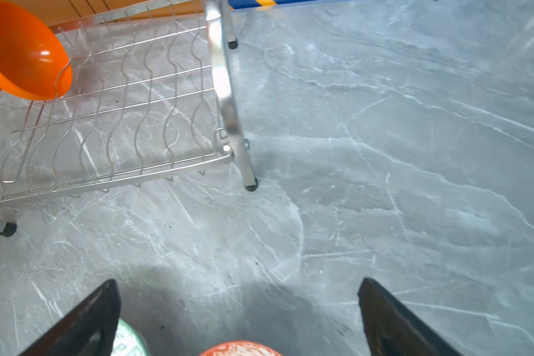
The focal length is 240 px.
Question: If you guide a person sharing the camera's view toward the plain orange bowl @ (18,54) by clock directions, with 12 straight ahead, is it closer to 9 o'clock or 3 o'clock?
a: 3 o'clock
b: 9 o'clock
Answer: b

Question: With col = 1 - int(2 * x / width), which index would the plain orange bowl @ (18,54) get, column 1 or column 0?
a: column 1
b: column 0
Answer: a

